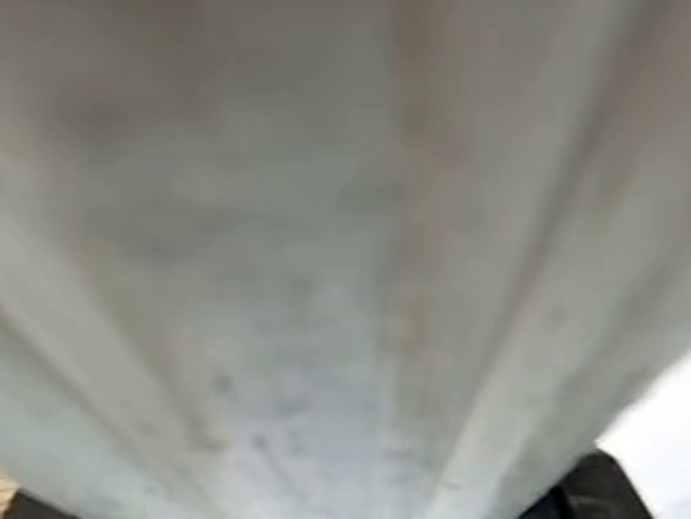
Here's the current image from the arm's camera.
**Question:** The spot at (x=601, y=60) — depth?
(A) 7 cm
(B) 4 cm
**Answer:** (B) 4 cm

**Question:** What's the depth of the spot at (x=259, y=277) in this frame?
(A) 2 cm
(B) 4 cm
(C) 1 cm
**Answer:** (B) 4 cm

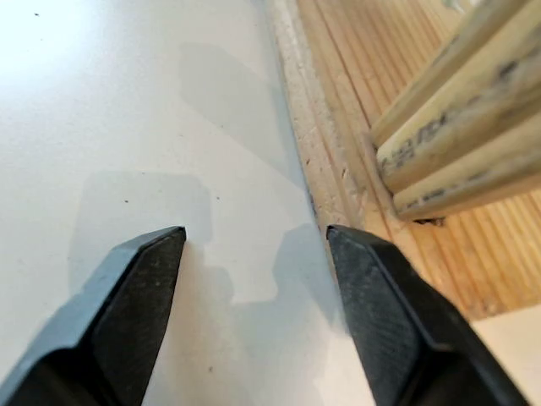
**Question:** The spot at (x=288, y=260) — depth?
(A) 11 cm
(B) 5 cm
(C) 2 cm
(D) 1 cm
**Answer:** (A) 11 cm

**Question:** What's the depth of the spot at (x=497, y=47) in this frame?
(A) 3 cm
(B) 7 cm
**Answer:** (B) 7 cm

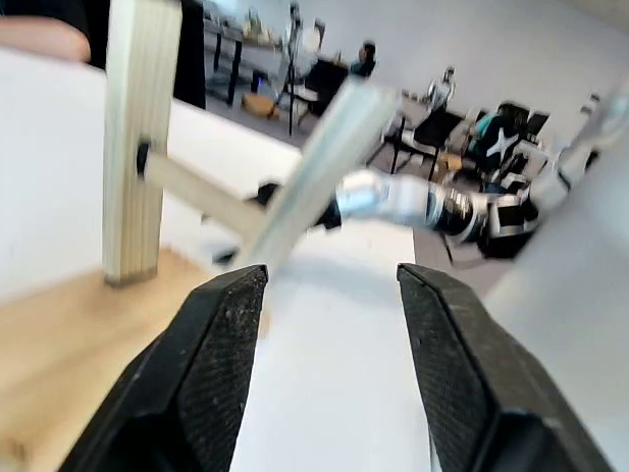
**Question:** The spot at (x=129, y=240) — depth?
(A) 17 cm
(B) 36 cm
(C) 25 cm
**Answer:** (C) 25 cm

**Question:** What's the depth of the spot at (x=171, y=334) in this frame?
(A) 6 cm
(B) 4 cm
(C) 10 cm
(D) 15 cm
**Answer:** (A) 6 cm

